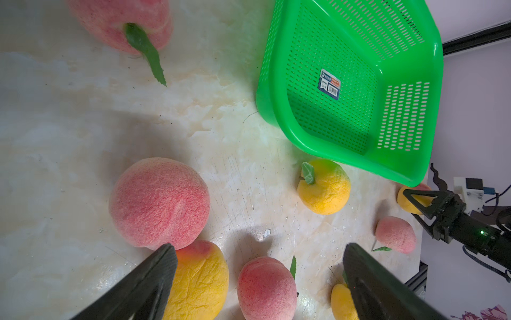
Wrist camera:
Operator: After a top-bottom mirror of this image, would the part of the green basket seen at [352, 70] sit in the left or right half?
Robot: right
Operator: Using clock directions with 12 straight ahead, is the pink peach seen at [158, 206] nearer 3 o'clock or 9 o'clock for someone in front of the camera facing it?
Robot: 3 o'clock
